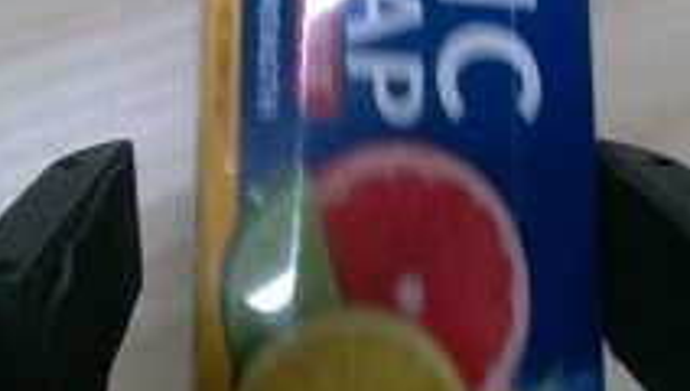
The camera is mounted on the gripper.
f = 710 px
Taking depth into account, the surface at 63,337 and the surface at 359,60 are 46 mm apart.
Looking through the camera, the surface at 76,327 is about 76 mm away.
Measured point to point, the surface at 76,327 and the surface at 659,118 are 125 mm apart.
Between the surface at 63,337 and the surface at 665,141, the one that comes first in depth is the surface at 63,337.
